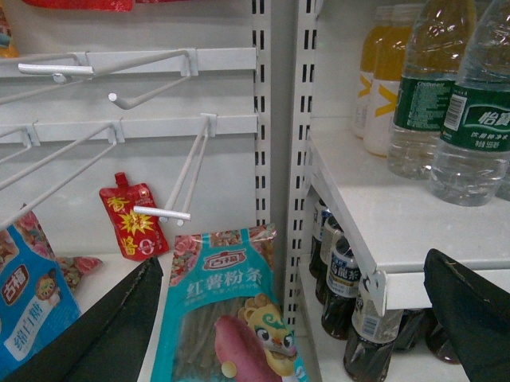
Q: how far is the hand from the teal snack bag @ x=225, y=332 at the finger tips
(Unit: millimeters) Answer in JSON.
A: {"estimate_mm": 360}
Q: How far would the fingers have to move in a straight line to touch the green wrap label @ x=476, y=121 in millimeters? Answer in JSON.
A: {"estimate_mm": 278}
